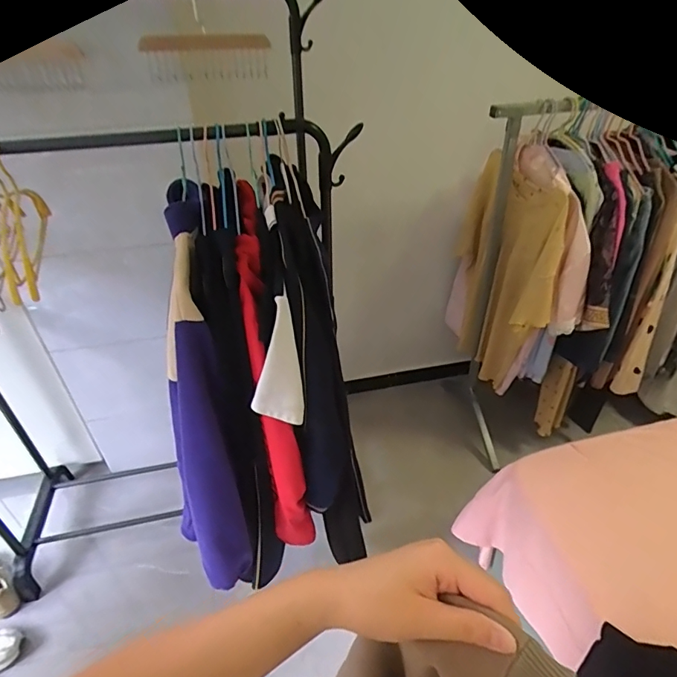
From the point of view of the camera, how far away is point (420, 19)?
122.8 cm

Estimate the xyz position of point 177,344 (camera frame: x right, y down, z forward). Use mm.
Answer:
(-277, 10, 780)

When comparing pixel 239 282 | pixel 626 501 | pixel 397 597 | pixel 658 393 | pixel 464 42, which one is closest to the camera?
pixel 397 597

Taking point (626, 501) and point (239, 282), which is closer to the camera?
point (239, 282)

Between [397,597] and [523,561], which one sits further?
[523,561]

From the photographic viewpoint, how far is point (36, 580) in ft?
4.835

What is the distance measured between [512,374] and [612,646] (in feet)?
2.744

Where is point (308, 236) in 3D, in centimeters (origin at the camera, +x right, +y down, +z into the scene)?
(-5.0, -17.0, 76.0)

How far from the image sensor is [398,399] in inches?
82.44

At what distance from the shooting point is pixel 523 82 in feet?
4.965

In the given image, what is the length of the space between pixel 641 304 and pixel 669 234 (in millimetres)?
201

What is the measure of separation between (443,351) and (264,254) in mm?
1434

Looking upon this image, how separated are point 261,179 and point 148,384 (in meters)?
1.024

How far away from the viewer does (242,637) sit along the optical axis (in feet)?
0.967

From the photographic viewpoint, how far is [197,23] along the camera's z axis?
0.869m

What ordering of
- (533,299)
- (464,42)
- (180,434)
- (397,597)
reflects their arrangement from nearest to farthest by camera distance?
(397,597)
(180,434)
(533,299)
(464,42)

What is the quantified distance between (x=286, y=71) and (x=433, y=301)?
1184 mm

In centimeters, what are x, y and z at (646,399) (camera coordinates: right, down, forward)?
(117.3, 23.3, 172.6)

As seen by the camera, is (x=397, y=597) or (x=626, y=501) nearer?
(x=397, y=597)

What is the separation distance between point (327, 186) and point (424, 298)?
1.152 meters

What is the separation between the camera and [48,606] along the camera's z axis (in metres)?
1.456

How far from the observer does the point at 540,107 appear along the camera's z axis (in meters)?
1.113

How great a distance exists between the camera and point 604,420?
1.814 m
